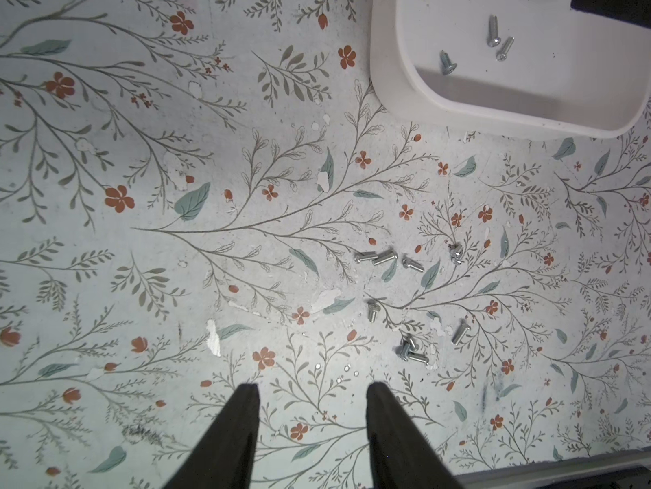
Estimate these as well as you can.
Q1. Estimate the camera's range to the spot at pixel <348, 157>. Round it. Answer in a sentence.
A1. The range from the camera to the spot at pixel <348, 157> is 0.24 m.

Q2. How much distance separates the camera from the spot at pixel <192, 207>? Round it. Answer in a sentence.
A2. Seen from the camera, the spot at pixel <192, 207> lies at a depth of 0.21 m.

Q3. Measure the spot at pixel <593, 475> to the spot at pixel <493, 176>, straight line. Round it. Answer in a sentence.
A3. From the spot at pixel <593, 475> to the spot at pixel <493, 176> it is 0.41 m.

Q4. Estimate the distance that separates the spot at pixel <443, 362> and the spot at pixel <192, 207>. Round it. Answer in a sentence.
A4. Going straight from the spot at pixel <443, 362> to the spot at pixel <192, 207> covers 0.28 m.

